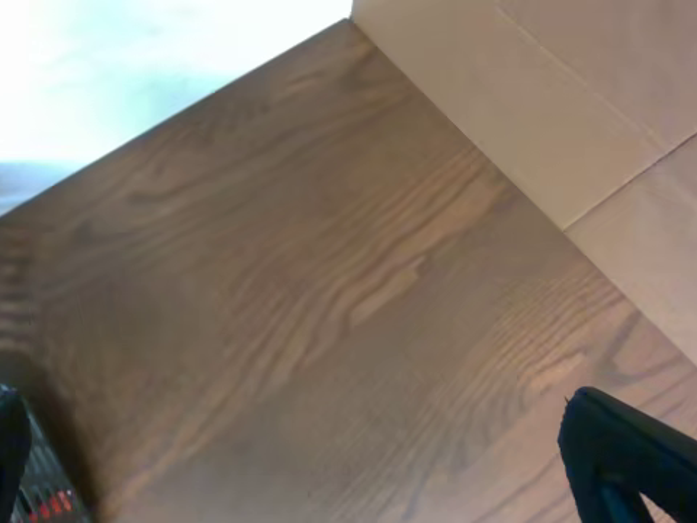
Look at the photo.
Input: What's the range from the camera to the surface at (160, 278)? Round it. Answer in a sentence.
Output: The camera is separated from the surface at (160, 278) by 52 cm.
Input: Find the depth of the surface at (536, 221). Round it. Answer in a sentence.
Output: By my estimate, the surface at (536, 221) is 60 cm from the camera.
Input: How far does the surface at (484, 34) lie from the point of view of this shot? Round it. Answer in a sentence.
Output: From the viewpoint of this photo, the surface at (484, 34) is 51 cm away.
